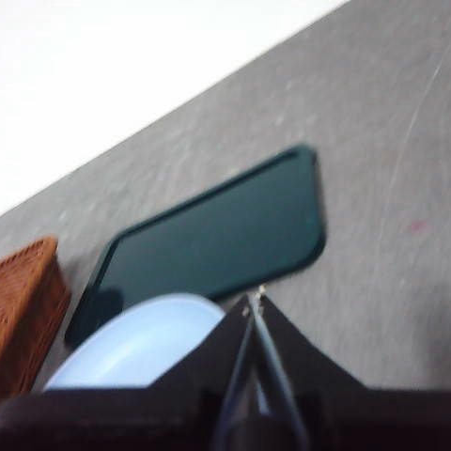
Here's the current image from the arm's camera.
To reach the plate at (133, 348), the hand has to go left.
